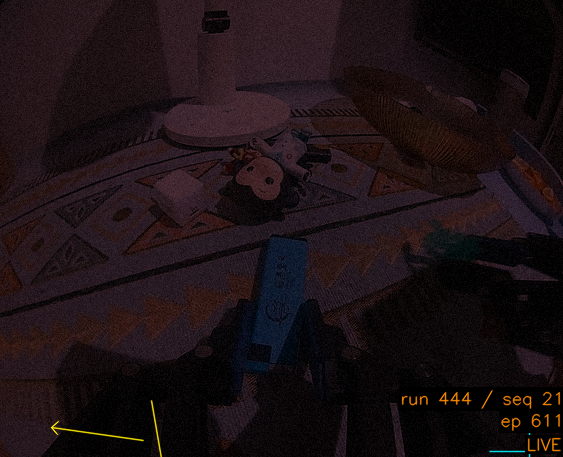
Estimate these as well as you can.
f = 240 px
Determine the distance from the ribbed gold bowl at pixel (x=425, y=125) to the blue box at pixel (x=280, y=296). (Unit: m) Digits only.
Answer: 0.201
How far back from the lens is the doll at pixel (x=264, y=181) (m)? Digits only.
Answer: 0.150
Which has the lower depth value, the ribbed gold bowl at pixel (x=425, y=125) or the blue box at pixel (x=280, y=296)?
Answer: blue box
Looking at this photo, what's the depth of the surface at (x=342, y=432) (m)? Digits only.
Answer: 0.085
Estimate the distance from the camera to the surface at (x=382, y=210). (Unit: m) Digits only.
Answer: 0.192
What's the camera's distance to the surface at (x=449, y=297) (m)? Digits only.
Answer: 0.139
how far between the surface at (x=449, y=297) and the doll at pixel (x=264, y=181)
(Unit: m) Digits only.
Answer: 0.152
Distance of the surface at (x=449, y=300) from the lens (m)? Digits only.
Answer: 0.137
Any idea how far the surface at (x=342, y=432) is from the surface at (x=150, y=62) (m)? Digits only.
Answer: 0.443
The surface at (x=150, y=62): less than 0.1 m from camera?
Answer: no
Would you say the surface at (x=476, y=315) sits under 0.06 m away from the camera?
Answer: no
